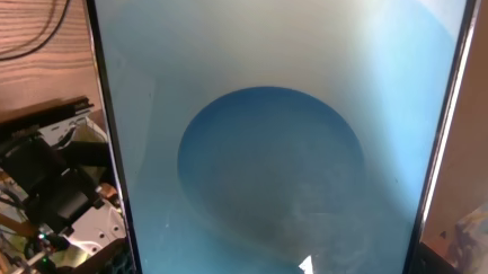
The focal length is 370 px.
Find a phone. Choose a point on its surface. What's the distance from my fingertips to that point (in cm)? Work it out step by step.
Where the fingertips would meet: at (270, 257), depth ≈ 9.5 cm
Phone: at (282, 43), depth ≈ 6.8 cm
Ahead = object depth − fingertip depth = 6.8 − 9.5 = -2.7 cm
Right of the fingertips ≈ 0.2 cm
Down from the fingertips ≈ -5.0 cm
Straight-line distance = √(ahead² + right² + down²) = √((-2.7)² + 0.2² + (-5.0)²) = 5.7 cm
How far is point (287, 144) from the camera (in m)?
0.077
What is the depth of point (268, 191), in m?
0.081
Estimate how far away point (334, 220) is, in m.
0.083
